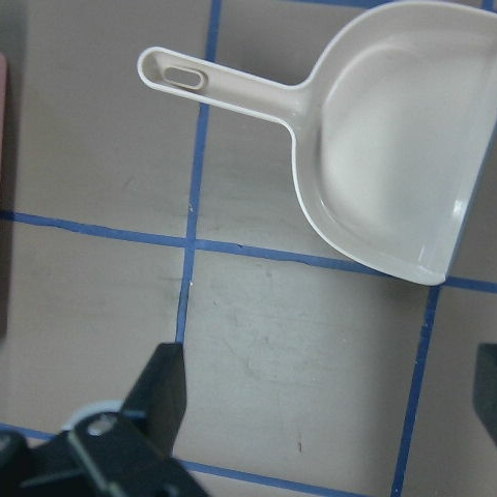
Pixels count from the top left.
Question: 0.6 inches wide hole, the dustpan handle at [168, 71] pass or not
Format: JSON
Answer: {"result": false}

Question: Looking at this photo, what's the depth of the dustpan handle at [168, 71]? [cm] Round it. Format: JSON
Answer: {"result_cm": 39}

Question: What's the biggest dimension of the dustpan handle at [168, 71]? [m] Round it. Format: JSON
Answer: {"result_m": 0.15}

